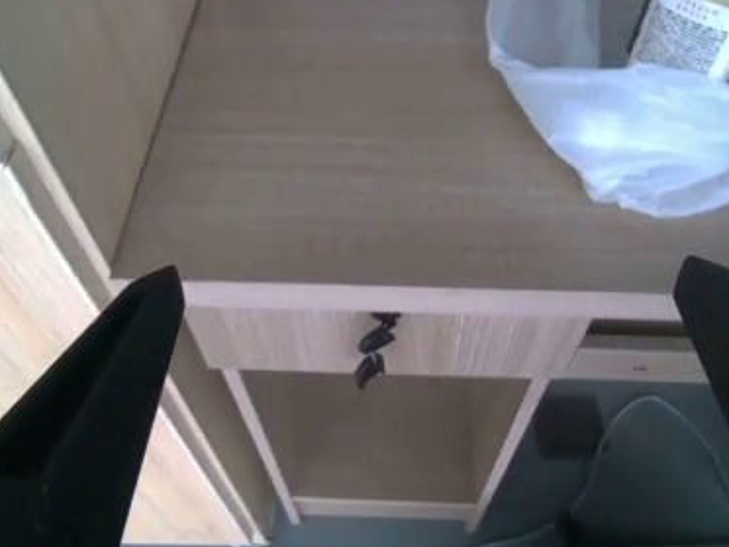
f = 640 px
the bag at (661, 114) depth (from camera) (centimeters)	40.8
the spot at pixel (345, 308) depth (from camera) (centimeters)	42.9
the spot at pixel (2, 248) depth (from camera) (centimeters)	37.5
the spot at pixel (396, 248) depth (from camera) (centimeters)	43.1
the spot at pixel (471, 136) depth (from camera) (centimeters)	49.7
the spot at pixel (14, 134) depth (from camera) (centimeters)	33.0
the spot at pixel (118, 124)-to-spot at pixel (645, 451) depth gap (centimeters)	65.6
